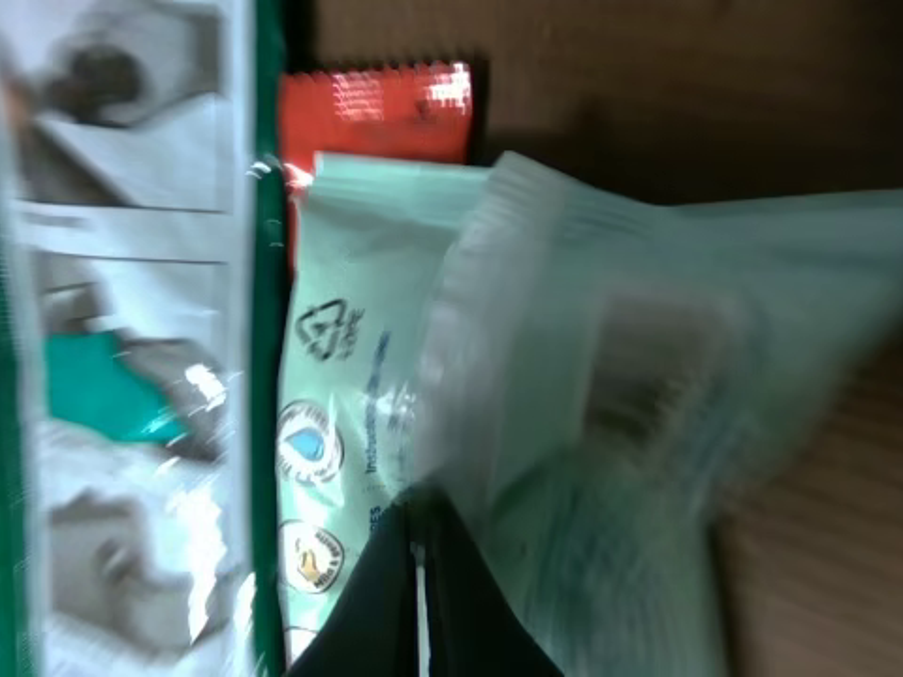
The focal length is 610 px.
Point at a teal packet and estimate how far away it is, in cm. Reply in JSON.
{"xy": [386, 207], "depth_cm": 10.8}
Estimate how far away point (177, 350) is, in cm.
11.5
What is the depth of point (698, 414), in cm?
10.2
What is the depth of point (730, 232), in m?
0.097
